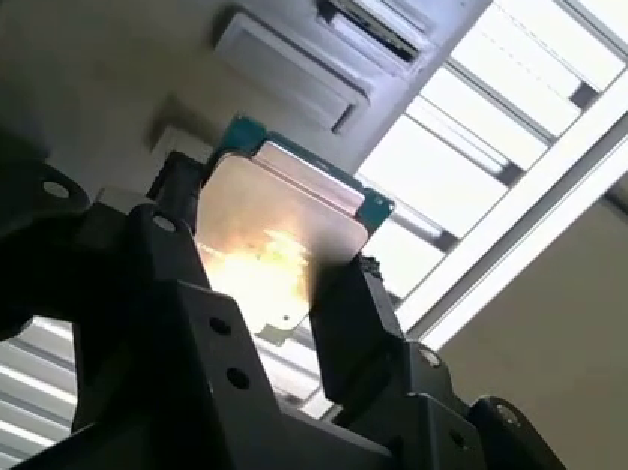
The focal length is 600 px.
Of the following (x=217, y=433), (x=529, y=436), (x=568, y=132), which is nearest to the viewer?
(x=217, y=433)

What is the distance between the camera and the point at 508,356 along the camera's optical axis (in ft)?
4.650

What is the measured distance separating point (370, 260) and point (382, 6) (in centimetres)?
9.1

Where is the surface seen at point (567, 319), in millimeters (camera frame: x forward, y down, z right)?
(1371, 187, 556)

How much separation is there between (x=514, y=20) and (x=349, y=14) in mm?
73

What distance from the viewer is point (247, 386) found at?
0.252ft

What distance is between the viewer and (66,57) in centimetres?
20.9

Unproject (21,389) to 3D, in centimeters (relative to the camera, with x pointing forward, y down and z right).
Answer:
(29.4, 8.1, -15.3)

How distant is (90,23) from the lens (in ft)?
0.672

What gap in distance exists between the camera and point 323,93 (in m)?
0.218

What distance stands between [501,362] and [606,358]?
24.4 cm

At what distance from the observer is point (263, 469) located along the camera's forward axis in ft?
0.214

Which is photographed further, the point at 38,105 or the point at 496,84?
the point at 496,84

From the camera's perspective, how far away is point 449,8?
0.711 feet

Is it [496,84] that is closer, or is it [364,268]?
[364,268]

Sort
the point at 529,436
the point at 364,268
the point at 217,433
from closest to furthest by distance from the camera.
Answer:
the point at 217,433, the point at 529,436, the point at 364,268

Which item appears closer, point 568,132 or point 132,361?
point 132,361

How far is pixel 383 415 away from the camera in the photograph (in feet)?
0.347

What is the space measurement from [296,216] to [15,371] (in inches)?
8.79

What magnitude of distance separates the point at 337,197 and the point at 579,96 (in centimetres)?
15.4

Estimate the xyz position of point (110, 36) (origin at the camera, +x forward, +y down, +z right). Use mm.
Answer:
(208, -71, -73)

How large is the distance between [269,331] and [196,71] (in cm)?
11.0

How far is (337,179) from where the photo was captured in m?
0.139
